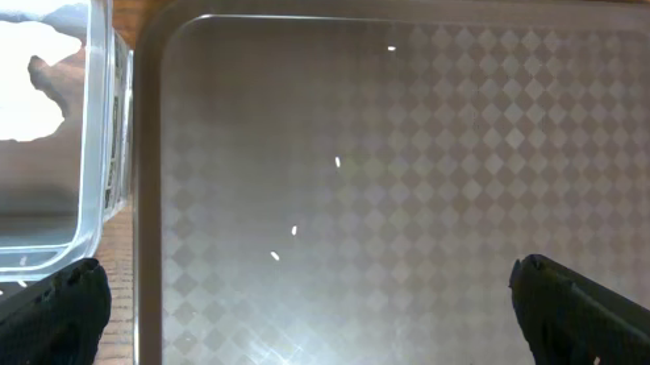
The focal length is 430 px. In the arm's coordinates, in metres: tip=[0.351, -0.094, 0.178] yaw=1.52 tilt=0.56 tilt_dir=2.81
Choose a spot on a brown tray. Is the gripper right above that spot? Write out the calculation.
Brown tray: pixel (396, 140)
Where the gripper would land: (256, 202)
Error right in the image ≈ 0.095 m
Error up in the image ≈ 0.042 m
Image right, in the arm's axes = (cos(yaw), sin(yaw)) = (cos(1.52), sin(1.52)) = (0.051, 0.999)
Image up, in the arm's axes = (-sin(yaw), cos(yaw)) = (-0.999, 0.051)
Move = error right · image right + error up · image up = 0.095 · (0.051, 0.999) + 0.042 · (-0.999, 0.051) = (-0.037, 0.097) m
Goal = tip + move = (0.351, -0.094) + (-0.037, 0.097) = (0.314, 0.003) m
Distance to move = √((-0.037)² + 0.097²) = 0.104 m
Lined up (within 0.02 m)? 0.104 ≥ 0.02, so no
